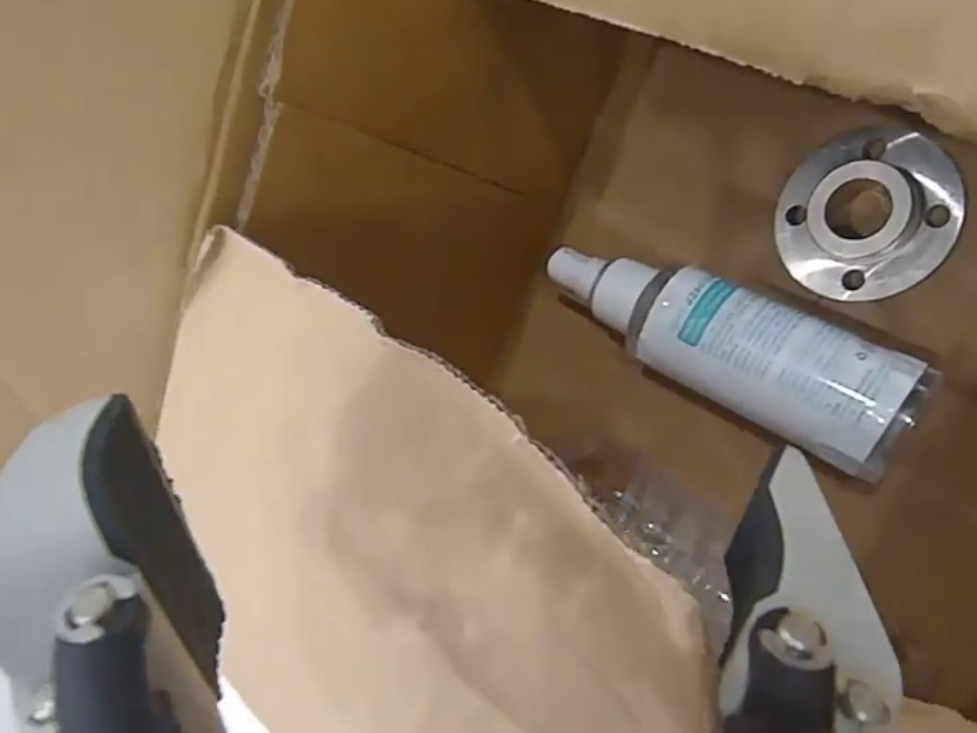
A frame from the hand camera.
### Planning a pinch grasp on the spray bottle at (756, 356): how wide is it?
Somewhere near 3.9 cm.

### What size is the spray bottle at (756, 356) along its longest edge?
I make the spray bottle at (756, 356) about 13.8 cm.

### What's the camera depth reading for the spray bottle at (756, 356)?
20.8 cm, roughly.

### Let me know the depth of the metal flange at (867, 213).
20.4 cm.

